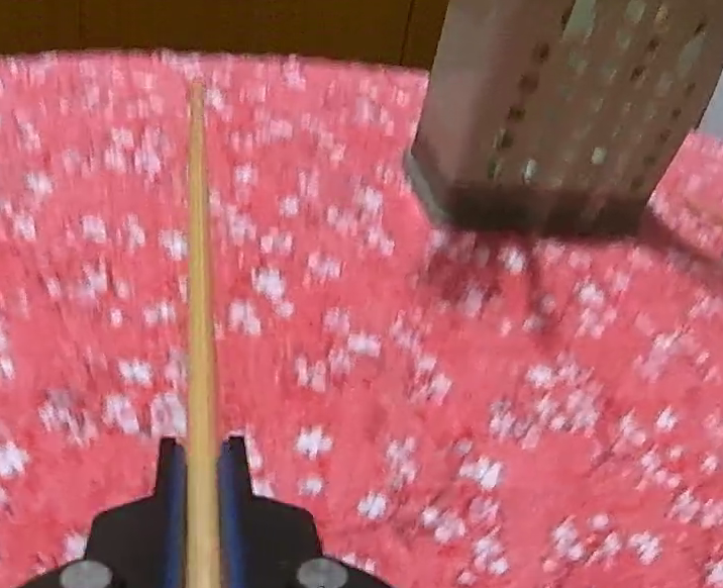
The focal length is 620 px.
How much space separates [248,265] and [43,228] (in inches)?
3.32

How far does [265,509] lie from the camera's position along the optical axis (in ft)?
0.315

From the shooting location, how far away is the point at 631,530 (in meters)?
0.191

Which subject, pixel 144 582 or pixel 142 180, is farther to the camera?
pixel 142 180

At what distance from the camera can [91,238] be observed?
224 mm

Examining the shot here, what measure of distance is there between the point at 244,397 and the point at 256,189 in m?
0.108

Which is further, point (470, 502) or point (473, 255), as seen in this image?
point (473, 255)

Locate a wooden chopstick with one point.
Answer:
(200, 294)

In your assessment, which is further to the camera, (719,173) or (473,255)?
(719,173)

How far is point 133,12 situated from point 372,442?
1.316 m

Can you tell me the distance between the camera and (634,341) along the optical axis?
0.257 metres

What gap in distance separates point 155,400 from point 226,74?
0.222m

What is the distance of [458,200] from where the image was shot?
0.274 metres

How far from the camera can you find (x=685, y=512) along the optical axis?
20.1cm

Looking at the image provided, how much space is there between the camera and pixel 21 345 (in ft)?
0.599

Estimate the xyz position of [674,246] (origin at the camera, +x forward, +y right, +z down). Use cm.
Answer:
(32.3, 18.2, -2.7)

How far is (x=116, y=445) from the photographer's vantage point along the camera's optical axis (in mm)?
169

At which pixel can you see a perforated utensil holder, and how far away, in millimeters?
(569, 102), 242 millimeters

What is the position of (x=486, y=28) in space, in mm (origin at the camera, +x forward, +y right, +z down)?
(222, 53, -100)
